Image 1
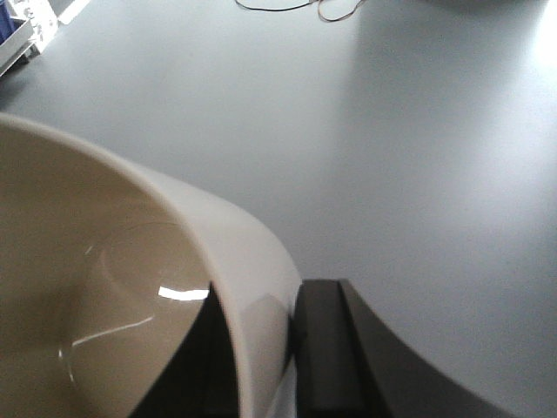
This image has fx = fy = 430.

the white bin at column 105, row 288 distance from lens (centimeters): 16.8
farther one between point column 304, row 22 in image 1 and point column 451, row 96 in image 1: point column 304, row 22 in image 1
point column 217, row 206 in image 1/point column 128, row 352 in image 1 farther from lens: point column 128, row 352 in image 1
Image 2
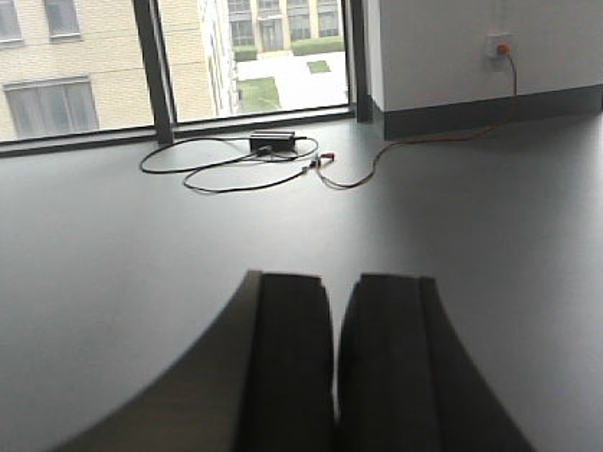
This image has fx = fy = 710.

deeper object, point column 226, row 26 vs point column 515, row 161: point column 226, row 26
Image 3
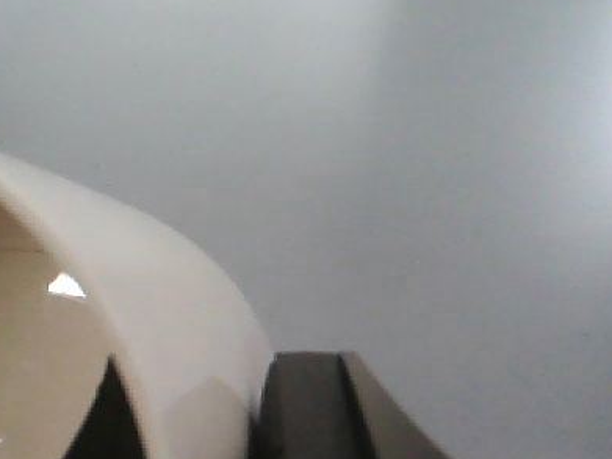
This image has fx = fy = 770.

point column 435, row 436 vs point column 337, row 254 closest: point column 435, row 436
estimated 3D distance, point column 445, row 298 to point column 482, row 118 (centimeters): 42.4
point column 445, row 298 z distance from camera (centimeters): 128.6
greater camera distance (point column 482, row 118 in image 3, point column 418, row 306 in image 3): point column 482, row 118 in image 3
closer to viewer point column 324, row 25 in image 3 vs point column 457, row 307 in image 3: point column 457, row 307 in image 3
